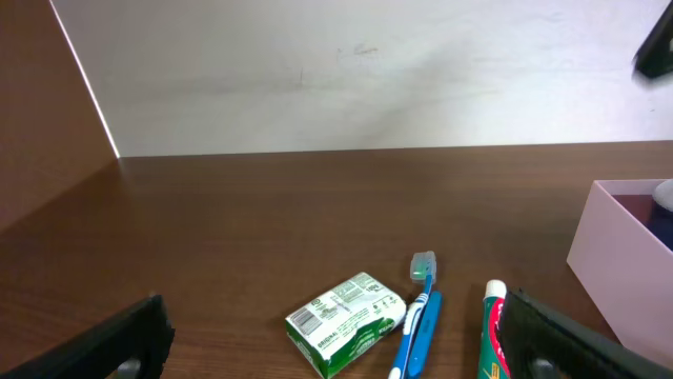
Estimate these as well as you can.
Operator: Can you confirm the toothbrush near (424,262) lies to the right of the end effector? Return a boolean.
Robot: true
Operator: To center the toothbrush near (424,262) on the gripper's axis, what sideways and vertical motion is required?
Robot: right: 8.5cm, down: 13.8cm
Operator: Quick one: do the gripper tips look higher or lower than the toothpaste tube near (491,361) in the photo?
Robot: higher
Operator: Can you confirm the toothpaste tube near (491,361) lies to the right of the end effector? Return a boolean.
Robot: true
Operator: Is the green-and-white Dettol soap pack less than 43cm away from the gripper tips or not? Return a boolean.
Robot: true
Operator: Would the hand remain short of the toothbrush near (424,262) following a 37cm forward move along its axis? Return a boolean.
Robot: false
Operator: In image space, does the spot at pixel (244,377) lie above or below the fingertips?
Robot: below
